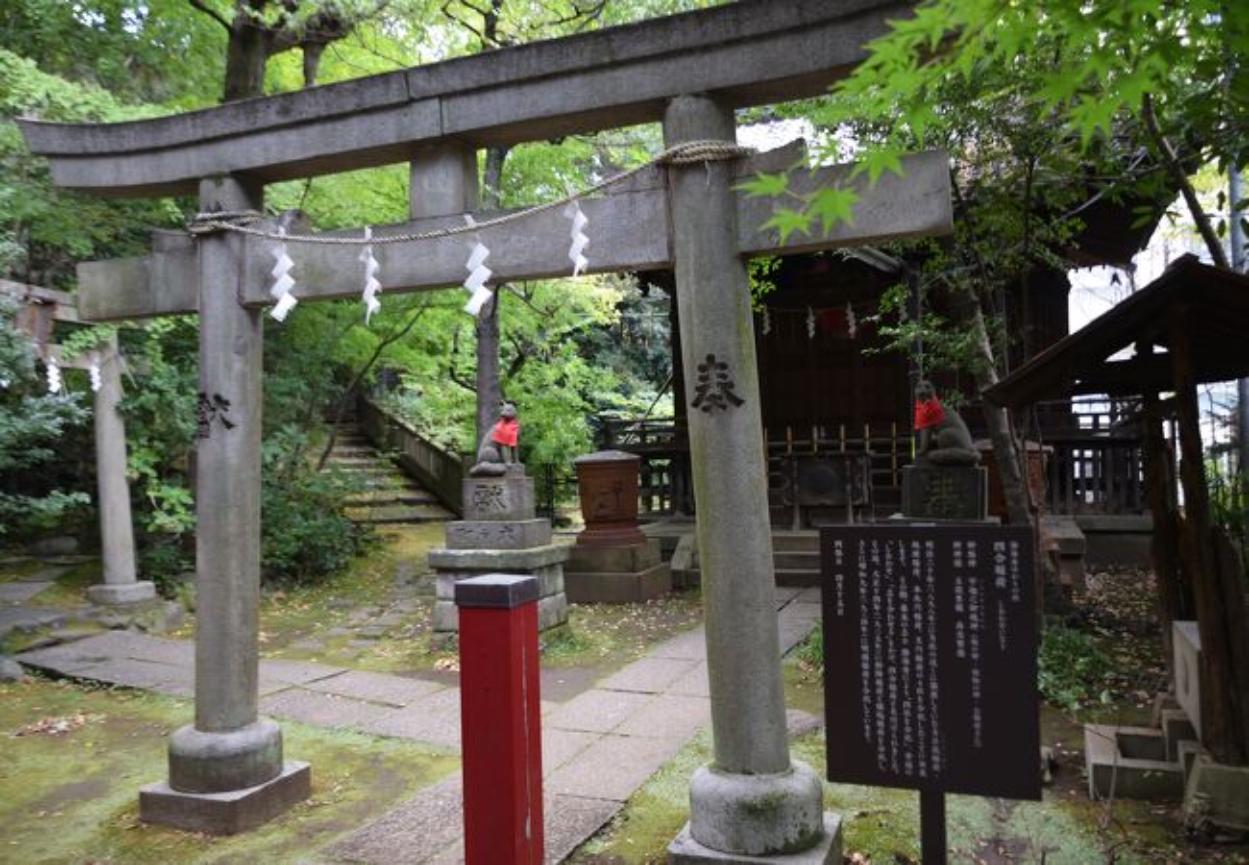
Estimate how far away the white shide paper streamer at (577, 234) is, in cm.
430.9
